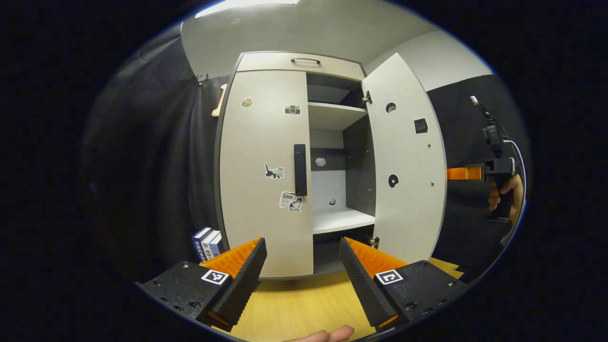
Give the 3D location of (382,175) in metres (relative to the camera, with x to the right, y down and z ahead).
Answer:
(0.250, 0.010, 0.438)

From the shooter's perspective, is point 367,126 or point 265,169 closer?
point 265,169

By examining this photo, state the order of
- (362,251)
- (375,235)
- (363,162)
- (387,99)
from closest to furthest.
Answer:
(362,251)
(387,99)
(375,235)
(363,162)

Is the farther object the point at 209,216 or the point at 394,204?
the point at 209,216

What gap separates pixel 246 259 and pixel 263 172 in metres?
0.31

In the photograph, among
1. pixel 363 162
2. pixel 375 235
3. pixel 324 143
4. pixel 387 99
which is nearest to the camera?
pixel 387 99

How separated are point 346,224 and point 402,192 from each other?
0.22m

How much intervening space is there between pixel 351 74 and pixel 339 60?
109 millimetres

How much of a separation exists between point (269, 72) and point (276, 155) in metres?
0.34

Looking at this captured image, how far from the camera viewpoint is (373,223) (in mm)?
491

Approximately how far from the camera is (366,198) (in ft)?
1.85

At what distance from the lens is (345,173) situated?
761mm

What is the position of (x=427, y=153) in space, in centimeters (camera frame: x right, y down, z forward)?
(27.7, -5.1, 25.4)

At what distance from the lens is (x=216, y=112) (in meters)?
0.75

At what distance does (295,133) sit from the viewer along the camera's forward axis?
408mm

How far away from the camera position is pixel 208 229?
1.747ft

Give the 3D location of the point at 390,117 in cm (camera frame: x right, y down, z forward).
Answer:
(25.5, -18.5, 36.5)

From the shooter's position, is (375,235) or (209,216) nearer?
(375,235)

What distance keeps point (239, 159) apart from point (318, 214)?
0.43 metres

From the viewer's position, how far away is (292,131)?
1.335ft

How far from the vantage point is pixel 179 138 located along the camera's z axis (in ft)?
2.02

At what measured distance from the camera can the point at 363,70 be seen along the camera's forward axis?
47.7 centimetres

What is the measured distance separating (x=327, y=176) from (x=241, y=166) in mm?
466
